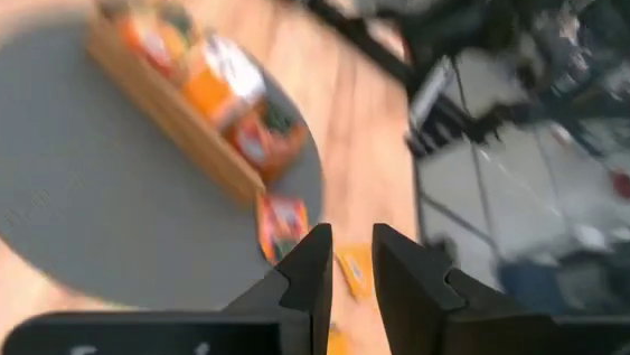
Camera-to-spot at pixel (x=17, y=214) range?
A) 0.17 metres B) 0.28 metres
B)
Seen from the camera, which is farther off, the spot at pixel (x=414, y=276) or the spot at pixel (x=21, y=39)?
A) the spot at pixel (x=414, y=276) B) the spot at pixel (x=21, y=39)
B)
I need to know: is the spot at pixel (x=26, y=293) nearer the camera than the spot at pixel (x=482, y=232) is?
A) Yes B) No
A)
How long would a straight line from the spot at pixel (x=21, y=39) to the spot at pixel (x=50, y=155) be?
A) 0.12 metres B) 0.45 metres C) 0.24 metres D) 0.87 metres
A)
What's the distance to the spot at pixel (x=50, y=155) from the camera position?
A) 0.31 metres B) 0.19 metres
A)
Please report the distance between the lens and the spot at pixel (x=222, y=110).
A) 0.39 metres B) 0.66 metres
A)
how far away is the spot at pixel (x=17, y=214) from the spot at pixel (x=414, y=276)
A) 0.22 metres B) 0.15 metres C) 0.32 metres
C)
